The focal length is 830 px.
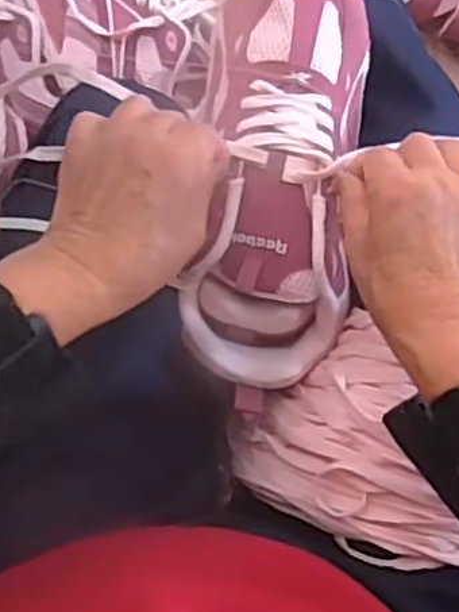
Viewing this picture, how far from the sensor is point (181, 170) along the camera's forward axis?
0.38 metres

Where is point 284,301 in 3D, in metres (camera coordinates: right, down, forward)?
(0.031, -0.003, 0.468)

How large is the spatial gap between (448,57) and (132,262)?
0.65 m

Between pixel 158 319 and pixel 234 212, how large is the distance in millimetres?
70

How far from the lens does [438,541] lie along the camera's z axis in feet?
1.49

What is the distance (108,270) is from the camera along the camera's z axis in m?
0.37

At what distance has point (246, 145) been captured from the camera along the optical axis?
45.2 cm

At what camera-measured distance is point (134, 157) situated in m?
0.39

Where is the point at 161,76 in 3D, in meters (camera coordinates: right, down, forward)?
(-0.052, -0.177, 0.627)

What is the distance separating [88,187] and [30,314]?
0.242ft

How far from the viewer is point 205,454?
50.1 cm

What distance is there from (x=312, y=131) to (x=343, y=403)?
0.15 metres

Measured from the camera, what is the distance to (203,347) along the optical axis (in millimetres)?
467

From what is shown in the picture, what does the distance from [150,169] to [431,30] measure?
589 mm

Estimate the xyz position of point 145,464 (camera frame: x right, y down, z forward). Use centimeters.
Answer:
(-4.7, 8.9, 49.0)

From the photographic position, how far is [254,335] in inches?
19.43

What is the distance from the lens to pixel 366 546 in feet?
1.51
